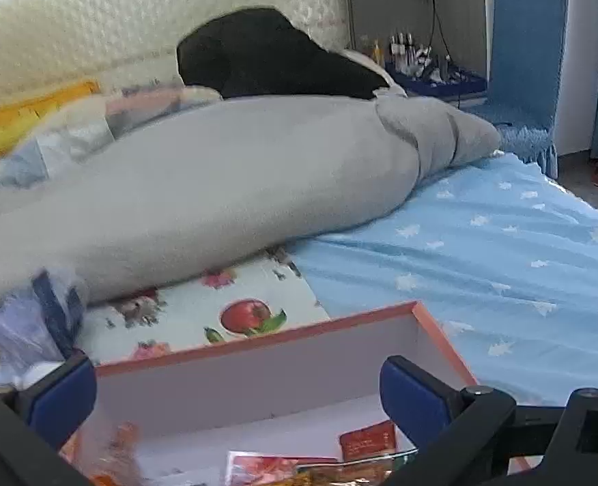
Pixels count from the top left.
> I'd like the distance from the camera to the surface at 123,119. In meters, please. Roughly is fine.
1.06 m
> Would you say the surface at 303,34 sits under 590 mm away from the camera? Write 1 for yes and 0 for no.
0
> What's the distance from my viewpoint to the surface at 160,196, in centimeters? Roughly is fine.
84 cm
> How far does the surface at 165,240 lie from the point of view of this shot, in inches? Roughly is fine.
29 in
